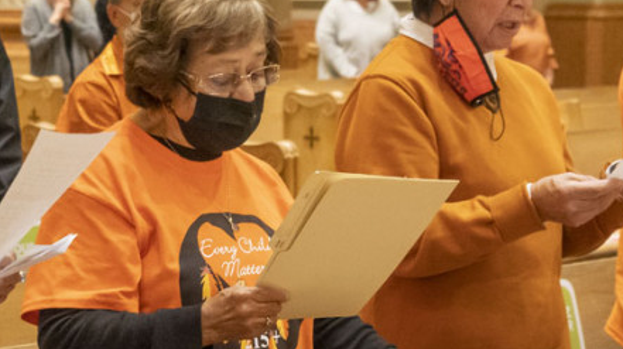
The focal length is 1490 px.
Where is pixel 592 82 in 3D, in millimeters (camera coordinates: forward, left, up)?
(12475, -2324, 763)

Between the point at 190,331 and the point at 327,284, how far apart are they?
0.67ft

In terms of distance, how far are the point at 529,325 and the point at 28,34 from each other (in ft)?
17.1

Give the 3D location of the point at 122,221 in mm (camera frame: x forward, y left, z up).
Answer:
(2159, 276, -68)

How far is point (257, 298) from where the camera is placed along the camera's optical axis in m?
1.99

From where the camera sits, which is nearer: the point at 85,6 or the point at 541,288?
the point at 541,288

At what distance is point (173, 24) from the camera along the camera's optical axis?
2.25 m

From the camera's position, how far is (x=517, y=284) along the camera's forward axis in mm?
2740

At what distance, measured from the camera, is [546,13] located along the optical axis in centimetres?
1276

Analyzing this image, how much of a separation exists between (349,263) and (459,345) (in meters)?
0.68

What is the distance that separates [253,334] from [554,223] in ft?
3.19

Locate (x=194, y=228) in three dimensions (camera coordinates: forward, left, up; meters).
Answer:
(2.21, 0.17, -0.08)

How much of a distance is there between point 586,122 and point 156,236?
19.1 ft

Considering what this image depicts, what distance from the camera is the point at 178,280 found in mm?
2190

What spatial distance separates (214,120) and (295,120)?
420cm

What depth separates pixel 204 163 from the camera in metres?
2.29

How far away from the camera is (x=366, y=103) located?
2.70 meters

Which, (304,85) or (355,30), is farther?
(355,30)

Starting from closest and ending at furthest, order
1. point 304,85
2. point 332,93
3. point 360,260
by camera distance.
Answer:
point 360,260 → point 332,93 → point 304,85

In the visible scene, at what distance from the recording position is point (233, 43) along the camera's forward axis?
89.2 inches

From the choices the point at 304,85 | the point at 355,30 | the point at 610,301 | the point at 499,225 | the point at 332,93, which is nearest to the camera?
the point at 499,225

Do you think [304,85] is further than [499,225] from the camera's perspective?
Yes

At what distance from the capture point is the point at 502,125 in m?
2.78
